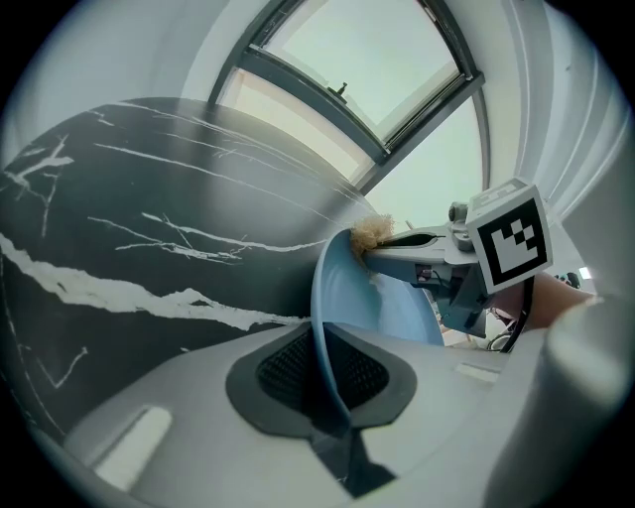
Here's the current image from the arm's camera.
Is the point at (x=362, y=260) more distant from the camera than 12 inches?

no

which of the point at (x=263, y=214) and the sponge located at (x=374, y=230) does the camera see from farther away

sponge located at (x=374, y=230)

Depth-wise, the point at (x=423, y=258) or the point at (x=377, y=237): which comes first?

point at (x=423, y=258)

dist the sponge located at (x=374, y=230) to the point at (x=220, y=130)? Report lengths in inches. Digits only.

12.4

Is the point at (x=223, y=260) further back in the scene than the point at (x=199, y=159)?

no

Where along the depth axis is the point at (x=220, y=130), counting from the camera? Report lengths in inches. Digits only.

7.8

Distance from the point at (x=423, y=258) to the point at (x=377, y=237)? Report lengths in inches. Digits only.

2.8

